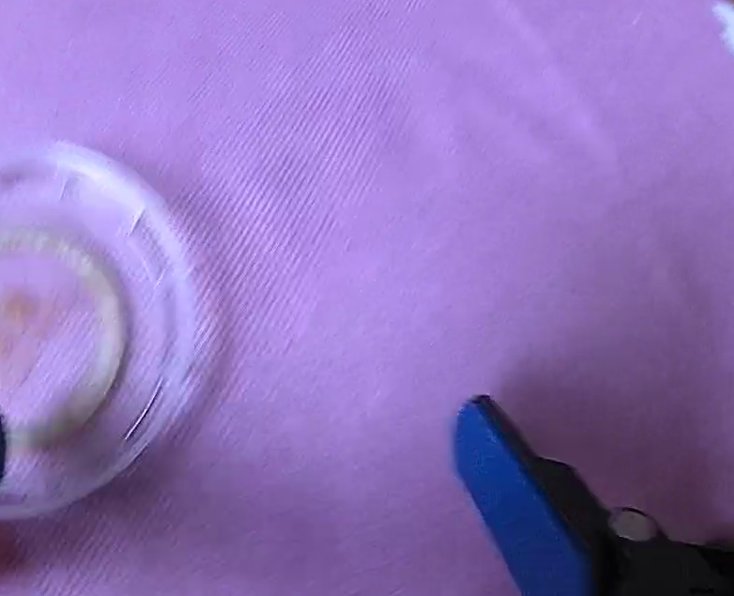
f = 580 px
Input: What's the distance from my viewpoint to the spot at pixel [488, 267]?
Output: approximately 156mm
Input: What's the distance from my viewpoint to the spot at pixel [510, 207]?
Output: approximately 165mm
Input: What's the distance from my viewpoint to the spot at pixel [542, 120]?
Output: approximately 181mm
